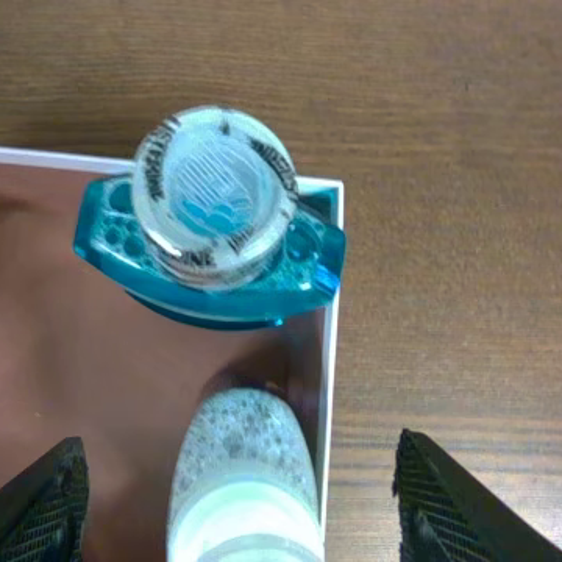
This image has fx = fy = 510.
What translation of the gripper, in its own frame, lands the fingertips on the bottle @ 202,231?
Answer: 0.4 cm left, 4.1 cm up, 1.4 cm forward.
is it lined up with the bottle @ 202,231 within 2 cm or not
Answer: Nope.
